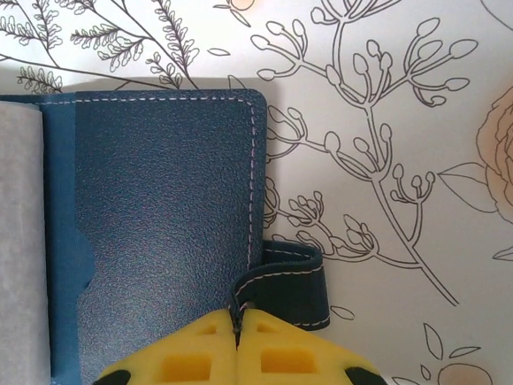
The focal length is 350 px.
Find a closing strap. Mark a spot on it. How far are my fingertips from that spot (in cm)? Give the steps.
Where the fingertips would meet: pixel (236, 328), depth: about 9.3 cm
Closing strap: pixel (286, 288), depth: about 9.4 cm
Forward = object depth - fingertip depth = 9.4 - 9.3 = 0.1 cm
Right of the fingertips: about 1.3 cm
Down from the fingertips: about -1.1 cm
Straight-line distance = sqrt(forward^2 + right^2 + down^2) = sqrt(0.1^2 + 1.3^2 + (-1.1)^2) = 1.7 cm
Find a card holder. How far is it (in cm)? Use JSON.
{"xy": [156, 173], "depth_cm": 10.3}
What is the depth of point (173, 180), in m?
0.102
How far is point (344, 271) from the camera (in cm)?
9.6
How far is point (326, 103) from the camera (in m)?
0.093
